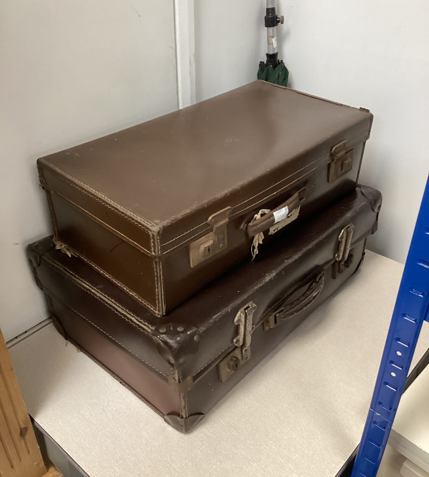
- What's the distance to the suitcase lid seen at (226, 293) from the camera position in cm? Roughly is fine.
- 116 centimetres
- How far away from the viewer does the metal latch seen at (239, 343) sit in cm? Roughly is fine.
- 118 centimetres
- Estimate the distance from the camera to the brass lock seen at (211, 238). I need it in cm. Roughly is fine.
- 112 centimetres
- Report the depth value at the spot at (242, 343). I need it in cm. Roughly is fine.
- 119 centimetres
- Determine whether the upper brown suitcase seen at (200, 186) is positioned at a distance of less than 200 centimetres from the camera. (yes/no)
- yes
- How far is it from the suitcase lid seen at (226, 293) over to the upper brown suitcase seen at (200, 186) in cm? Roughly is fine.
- 18 centimetres
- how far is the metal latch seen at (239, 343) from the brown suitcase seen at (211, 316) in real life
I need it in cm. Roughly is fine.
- 9 centimetres
